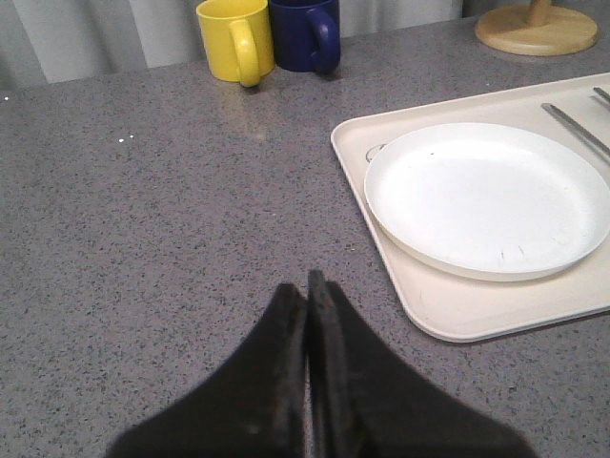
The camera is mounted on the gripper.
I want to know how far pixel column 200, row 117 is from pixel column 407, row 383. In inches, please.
19.8
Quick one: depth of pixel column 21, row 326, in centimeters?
33.4
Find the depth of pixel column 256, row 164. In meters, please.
0.460
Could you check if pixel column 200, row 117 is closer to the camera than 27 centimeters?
no
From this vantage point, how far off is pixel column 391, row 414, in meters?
0.064
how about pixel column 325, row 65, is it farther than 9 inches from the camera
yes
